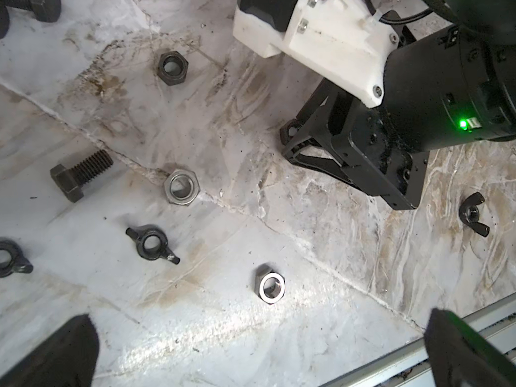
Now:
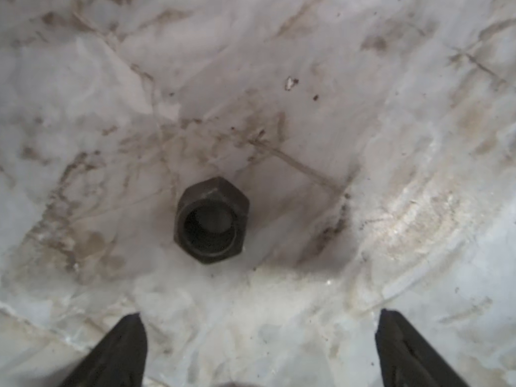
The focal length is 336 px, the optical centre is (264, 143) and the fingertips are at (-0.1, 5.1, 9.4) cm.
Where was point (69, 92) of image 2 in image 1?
[114, 16]
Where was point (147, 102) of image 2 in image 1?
[147, 24]
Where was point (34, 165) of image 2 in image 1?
[91, 43]
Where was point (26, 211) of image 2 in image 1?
[81, 63]
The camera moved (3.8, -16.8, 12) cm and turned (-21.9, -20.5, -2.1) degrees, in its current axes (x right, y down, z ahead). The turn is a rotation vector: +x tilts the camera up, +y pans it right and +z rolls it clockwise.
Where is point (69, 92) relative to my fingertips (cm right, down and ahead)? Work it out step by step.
Same point in image 1: (114, 16)
Lens distortion: small, but non-square pixels can throw off triangulation
Estimated depth ≈ 9.9 cm
Right of the camera = (x − centre x) × depth ÷ focal length = (69 − 264) × 9.9 ÷ 336 = -5.7 cm
Down from the camera = (y − centre y) × depth ÷ focal length = (92 − 143) × 9.9 ÷ 336 = -1.5 cm
From the fingertips = (right, down, depth) − fingertips = (-5.7, -1.5, 9.9) − (-0.1, 5.1, 9.4) = (-5.6, -6.6, 0.5) cm
Between the fingers? no
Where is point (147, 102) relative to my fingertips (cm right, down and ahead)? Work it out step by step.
Same point in image 1: (147, 24)
Lens distortion: small, but non-square pixels can throw off triangulation
Estimated depth ≈ 10.0 cm
Right of the camera = (x − centre x) × depth ÷ focal length = (147 − 264) × 10.0 ÷ 336 = -3.5 cm
Down from the camera = (y − centre y) × depth ÷ focal length = (102 − 143) × 10.0 ÷ 336 = -1.2 cm
From the fingertips = (right, down, depth) − fingertips = (-3.5, -1.2, 10.0) − (-0.1, 5.1, 9.4) = (-3.4, -6.3, 0.6) cm
Between the fingers? no
